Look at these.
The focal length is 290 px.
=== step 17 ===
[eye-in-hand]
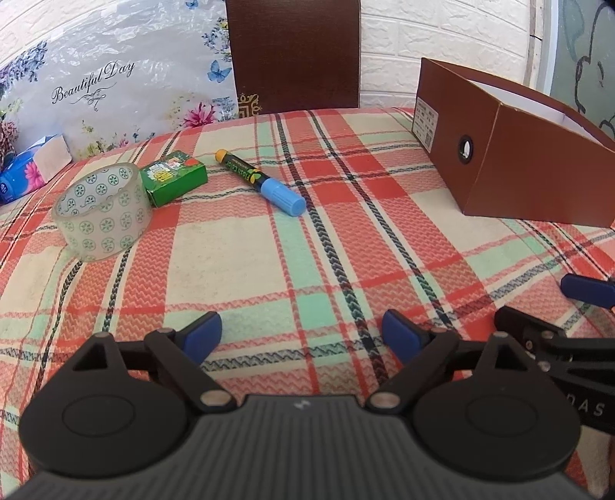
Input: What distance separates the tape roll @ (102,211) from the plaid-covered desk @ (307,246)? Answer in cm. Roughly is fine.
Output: 15
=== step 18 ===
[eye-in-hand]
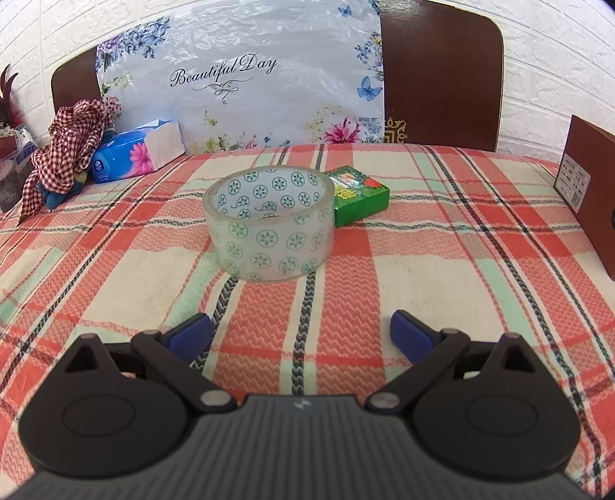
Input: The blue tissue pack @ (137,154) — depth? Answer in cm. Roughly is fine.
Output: 34
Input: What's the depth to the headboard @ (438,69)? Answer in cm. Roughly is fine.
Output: 33
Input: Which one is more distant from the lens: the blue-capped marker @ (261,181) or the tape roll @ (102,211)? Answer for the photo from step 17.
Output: blue-capped marker
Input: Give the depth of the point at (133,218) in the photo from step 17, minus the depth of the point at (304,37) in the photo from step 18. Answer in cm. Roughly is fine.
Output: -12
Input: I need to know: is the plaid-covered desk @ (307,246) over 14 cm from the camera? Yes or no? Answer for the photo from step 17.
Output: Yes.
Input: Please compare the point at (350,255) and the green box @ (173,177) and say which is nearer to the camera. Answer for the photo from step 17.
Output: point at (350,255)
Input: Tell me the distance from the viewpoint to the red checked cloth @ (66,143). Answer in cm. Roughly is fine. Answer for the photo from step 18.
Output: 29
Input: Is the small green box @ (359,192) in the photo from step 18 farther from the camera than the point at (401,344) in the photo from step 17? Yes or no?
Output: Yes.
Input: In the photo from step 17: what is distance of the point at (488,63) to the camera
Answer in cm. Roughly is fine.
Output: 43
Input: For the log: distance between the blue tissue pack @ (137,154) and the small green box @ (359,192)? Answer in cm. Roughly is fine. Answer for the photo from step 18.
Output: 31
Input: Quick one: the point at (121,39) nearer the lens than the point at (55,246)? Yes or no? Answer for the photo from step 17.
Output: No.
